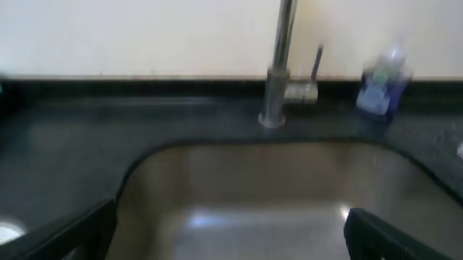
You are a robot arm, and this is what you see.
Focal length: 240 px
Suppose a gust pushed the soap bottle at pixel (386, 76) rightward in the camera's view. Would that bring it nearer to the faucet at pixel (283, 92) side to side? no
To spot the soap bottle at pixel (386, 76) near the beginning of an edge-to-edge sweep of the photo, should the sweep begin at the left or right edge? right
